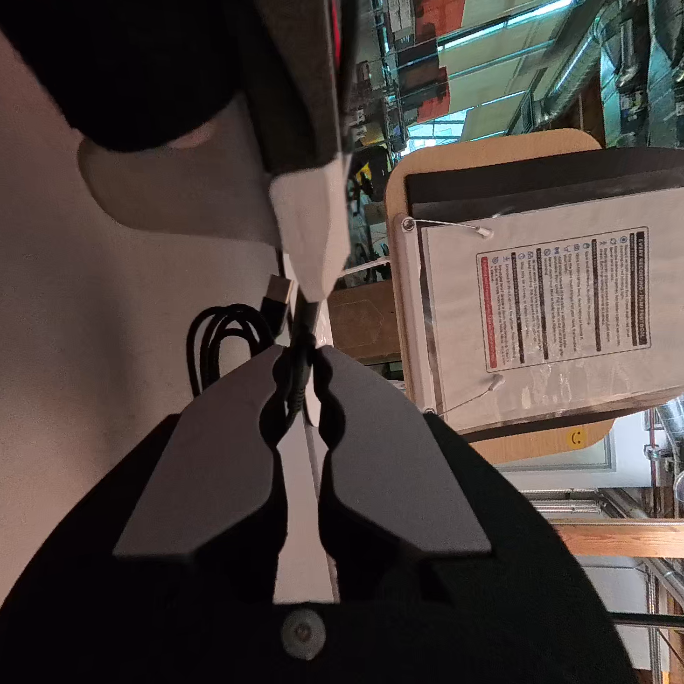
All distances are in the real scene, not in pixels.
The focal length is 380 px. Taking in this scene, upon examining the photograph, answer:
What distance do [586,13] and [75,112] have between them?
637.2cm

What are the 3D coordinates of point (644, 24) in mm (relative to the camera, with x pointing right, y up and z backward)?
(2341, 2452, -3436)

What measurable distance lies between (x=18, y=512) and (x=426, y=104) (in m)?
5.55

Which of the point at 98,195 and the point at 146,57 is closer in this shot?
the point at 146,57

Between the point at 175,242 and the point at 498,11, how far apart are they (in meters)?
5.80

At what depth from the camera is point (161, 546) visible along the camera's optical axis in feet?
0.20

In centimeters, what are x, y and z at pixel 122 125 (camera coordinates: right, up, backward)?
(-3.9, 3.7, -6.6)

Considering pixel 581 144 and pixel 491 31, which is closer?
pixel 581 144

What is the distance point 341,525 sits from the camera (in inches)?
2.67

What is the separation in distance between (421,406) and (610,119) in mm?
4707

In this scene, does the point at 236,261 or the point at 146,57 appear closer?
the point at 146,57

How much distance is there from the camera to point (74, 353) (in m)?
0.15

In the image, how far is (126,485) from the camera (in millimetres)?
70

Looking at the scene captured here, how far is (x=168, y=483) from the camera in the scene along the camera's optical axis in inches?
2.81

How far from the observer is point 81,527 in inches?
2.42

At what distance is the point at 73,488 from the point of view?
0.468ft

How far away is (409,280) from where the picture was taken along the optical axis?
0.39 metres

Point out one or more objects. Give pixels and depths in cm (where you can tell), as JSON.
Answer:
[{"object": "coiled black cable", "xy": [214, 344]}, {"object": "metal plug", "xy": [280, 293], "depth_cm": 17.0}, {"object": "black USB-C cable plug", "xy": [304, 322]}]
